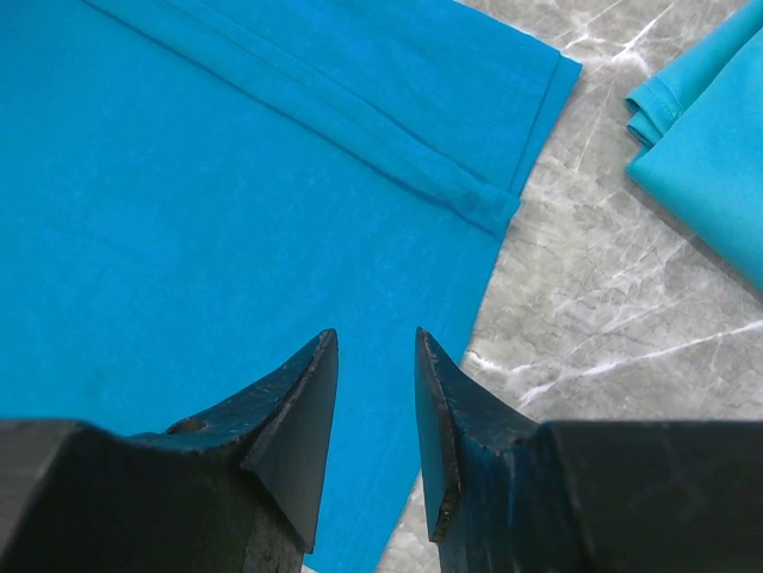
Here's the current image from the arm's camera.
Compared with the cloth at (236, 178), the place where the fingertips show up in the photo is lower.
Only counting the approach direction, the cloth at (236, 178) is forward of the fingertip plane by 132mm.
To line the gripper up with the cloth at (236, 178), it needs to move 82mm to the left.
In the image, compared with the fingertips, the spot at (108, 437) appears lower.
